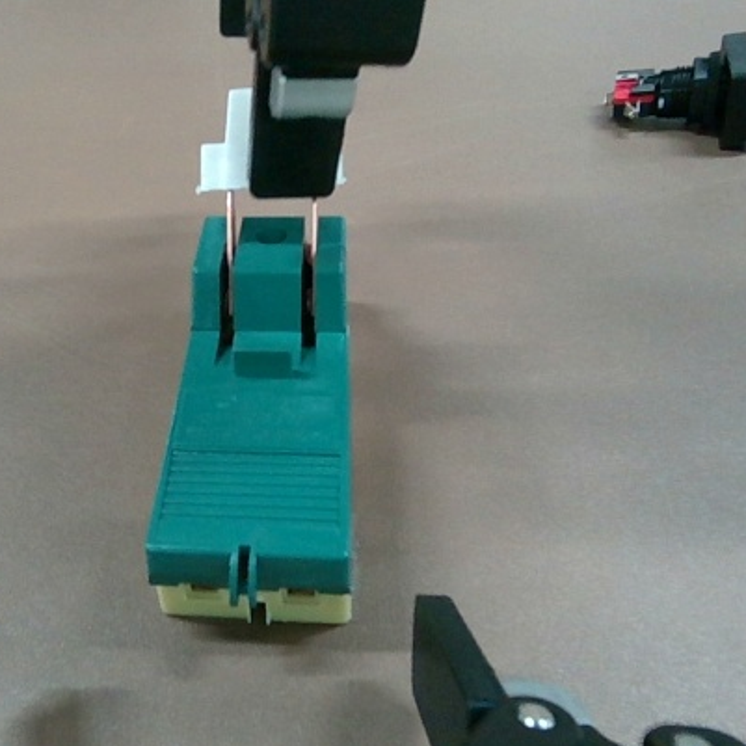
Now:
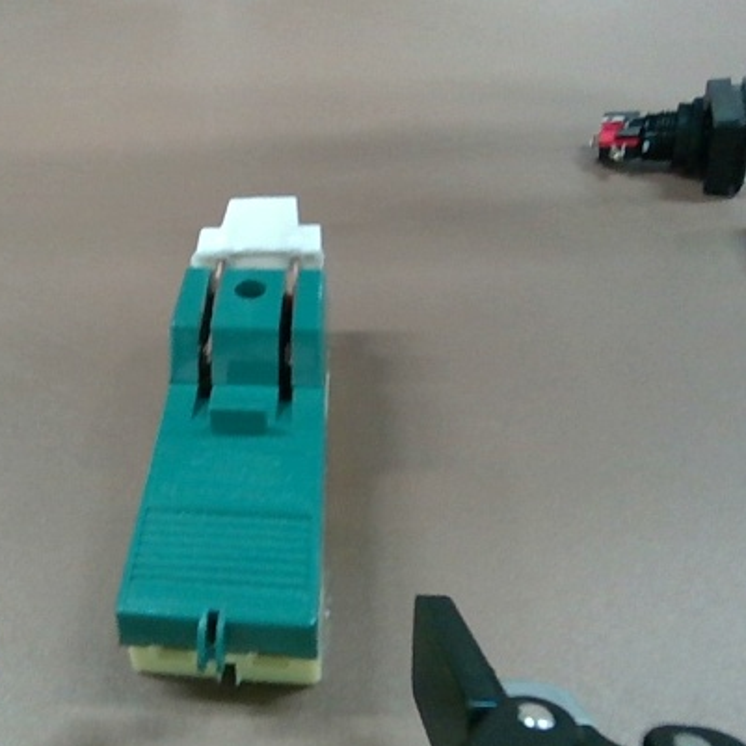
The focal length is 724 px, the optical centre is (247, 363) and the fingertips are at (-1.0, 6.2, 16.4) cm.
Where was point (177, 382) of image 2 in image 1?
[199, 328]
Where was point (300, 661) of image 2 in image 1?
[332, 597]
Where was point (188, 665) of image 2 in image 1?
[219, 603]
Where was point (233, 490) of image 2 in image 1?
[260, 430]
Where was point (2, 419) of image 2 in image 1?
[21, 376]
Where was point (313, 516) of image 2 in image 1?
[341, 454]
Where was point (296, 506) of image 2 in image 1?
[324, 445]
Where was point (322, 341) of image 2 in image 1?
[345, 287]
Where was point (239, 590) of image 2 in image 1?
[270, 525]
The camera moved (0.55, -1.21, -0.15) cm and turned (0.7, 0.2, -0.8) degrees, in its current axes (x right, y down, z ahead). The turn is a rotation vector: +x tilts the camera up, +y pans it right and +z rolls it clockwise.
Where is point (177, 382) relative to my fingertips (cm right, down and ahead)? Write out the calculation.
Same point in image 1: (199, 328)
Lens distortion: small
Corrected for the turn = (199, 328) rotated by (-0.7, -0.2, 0.8) degrees = (197, 336)
Parallax in y = 336 − 382 = -46 px
Pixels from centre = 336 − 363 = -27 px
Depth = (focal length × move down − pixels from centre × move ahead) / parallax = (724 × (-1.21) − (-27) × (-0.15)) / (-46) = (-876.04 − 4.05) / (-46) = -880.09 / (-46) = 19.1 cm
Right of the camera = (x − centre x) × depth / focal length = (177 − 247) × 19.1 / 724 = -1.8 cm
Down from the camera = (y − centre y) × depth / focal length = (382 − 363) × 19.1 / 724 = 0.5 cm
Offset = (right, down, depth) − fingertips = (-1.8, 0.5, 19.1) − (-1.0, 6.2, 16.4) = (-0.8, -5.7, 2.7) cm
Between the fingers? no
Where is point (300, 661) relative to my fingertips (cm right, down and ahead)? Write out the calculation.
Same point in image 1: (332, 597)
Lens distortion: small
Corrected for the turn = (332, 597) rotated by (-0.7, -0.2, 0.8) degrees = (326, 608)
Parallax in y = 608 − 661 = -53 px
Pixels from centre = 608 − 363 = 245 px
Depth = (focal length × move down − pixels from centre × move ahead) / parallax = (724 × (-1.21) − 245 × (-0.15)) / (-53) = (-876.04 − (-36.75)) / (-53) = -839.29 / (-53) = 15.8 cm
Right of the camera = (x − centre x) × depth / focal length = (300 − 247) × 15.8 / 724 = 1.2 cm
Down from the camera = (y − centre y) × depth / focal length = (661 − 363) × 15.8 / 724 = 6.5 cm
Offset = (right, down, depth) − fingertips = (1.2, 6.5, 15.8) − (-1.0, 6.2, 16.4) = (2.2, 0.3, -0.6) cm
Between the fingers? maybe
